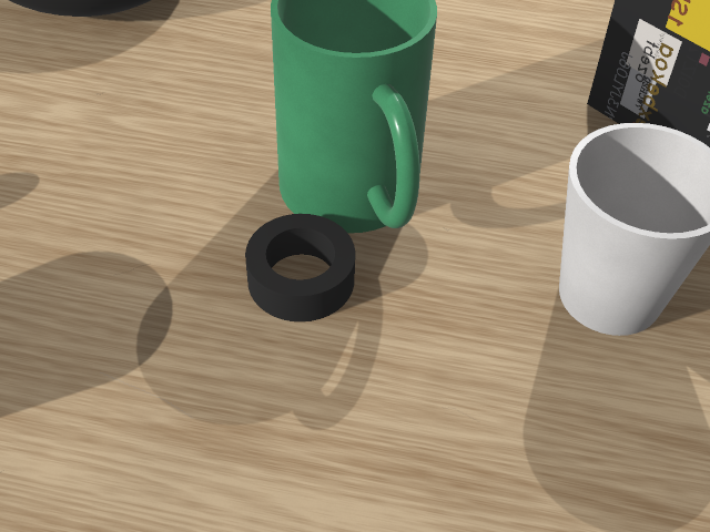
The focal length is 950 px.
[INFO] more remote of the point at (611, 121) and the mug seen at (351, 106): The point at (611, 121)
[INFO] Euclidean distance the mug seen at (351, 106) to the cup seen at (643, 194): 141 mm
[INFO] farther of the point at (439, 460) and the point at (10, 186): The point at (10, 186)
